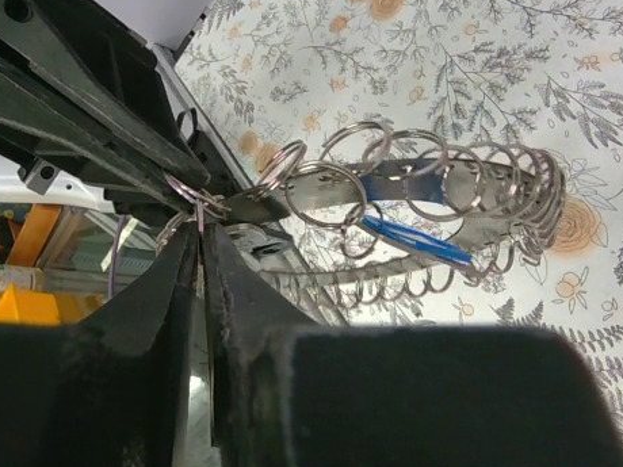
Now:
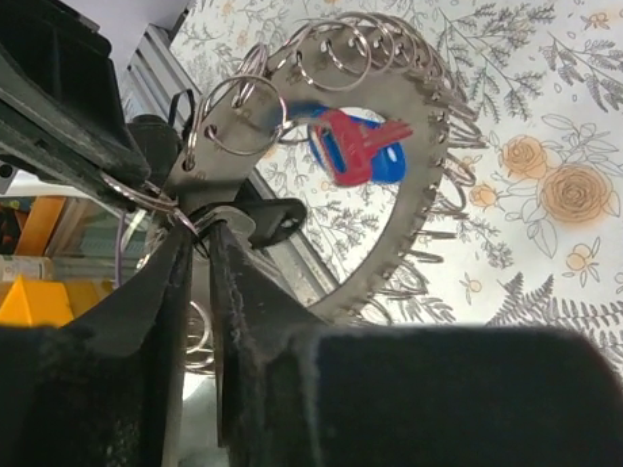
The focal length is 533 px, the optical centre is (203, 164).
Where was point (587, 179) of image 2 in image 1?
[577, 211]
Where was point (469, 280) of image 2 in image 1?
[462, 304]
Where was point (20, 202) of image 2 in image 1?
[15, 212]
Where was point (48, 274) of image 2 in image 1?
[38, 285]
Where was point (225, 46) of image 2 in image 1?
[230, 69]
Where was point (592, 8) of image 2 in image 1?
[585, 51]
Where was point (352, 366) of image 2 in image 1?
on the gripper
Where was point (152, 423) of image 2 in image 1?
on the gripper
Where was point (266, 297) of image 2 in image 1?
on the gripper
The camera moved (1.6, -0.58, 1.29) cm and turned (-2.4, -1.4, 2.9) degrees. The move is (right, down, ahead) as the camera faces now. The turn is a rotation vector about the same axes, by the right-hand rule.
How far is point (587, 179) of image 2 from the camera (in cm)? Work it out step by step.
Match in image 1: (577, 211)
Lens distortion: small
Without the rotation = (577, 211) rotated by (2.4, 1.4, -2.9) degrees = (597, 170)
Disparity in x = 597 - 587 = 10 px
Pixels from centre = 597 - 203 = 394 px
Depth = (focal length × move right - pixels from centre × move ahead) / disparity = (533 × 1.6 - 394 × 1.29) / 10 = (852.8 - 508.26) / 10 = 344.54 / 10 = 34.5 cm
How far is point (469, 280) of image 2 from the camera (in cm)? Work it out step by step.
Match in image 1: (462, 304)
Lens distortion: small
Without the rotation = (462, 304) rotated by (2.4, 1.4, -2.9) degrees = (482, 268)
Disparity in x = 482 - 469 = 13 px
Pixels from centre = 482 - 203 = 279 px
Depth = (focal length × move right - pixels from centre × move ahead) / disparity = (533 × 1.6 - 279 × 1.29) / 13 = (852.8 - 359.91) / 13 = 492.89 / 13 = 37.9 cm
